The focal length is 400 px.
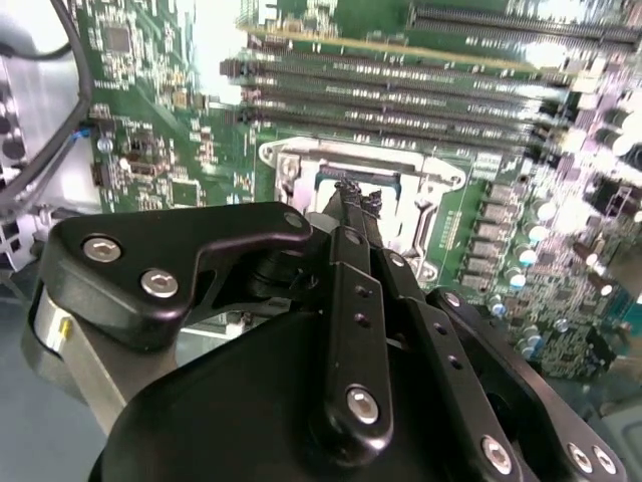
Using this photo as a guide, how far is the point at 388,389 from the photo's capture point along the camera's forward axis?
0.221 feet

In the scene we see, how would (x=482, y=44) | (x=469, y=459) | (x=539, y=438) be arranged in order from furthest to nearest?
(x=482, y=44), (x=539, y=438), (x=469, y=459)

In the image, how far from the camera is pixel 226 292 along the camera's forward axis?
0.103 m

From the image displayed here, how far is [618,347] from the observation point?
21.0 centimetres

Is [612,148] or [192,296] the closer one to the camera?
[192,296]

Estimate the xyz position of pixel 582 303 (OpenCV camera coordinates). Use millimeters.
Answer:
(147, 36, 220)

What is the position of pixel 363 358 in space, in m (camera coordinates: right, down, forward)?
(0.008, 0.022, 0.072)

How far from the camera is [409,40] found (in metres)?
0.170

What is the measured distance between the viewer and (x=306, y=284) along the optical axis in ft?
0.362

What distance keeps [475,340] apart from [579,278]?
148mm

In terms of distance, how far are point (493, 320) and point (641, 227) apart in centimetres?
8.5

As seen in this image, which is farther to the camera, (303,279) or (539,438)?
(303,279)

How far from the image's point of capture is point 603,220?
197 mm

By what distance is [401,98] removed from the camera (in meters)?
0.179

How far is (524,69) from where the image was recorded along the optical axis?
0.168m

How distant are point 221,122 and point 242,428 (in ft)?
0.545

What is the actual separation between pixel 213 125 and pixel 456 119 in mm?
117

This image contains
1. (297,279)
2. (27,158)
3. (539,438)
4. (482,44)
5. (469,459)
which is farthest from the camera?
(27,158)

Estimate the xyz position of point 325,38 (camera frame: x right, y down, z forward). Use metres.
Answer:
(0.003, -0.087, 0.173)

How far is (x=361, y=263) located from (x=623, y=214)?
16.3 cm

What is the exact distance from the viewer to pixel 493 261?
21.4cm

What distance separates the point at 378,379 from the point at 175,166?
0.178 meters

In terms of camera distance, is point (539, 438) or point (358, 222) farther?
point (358, 222)
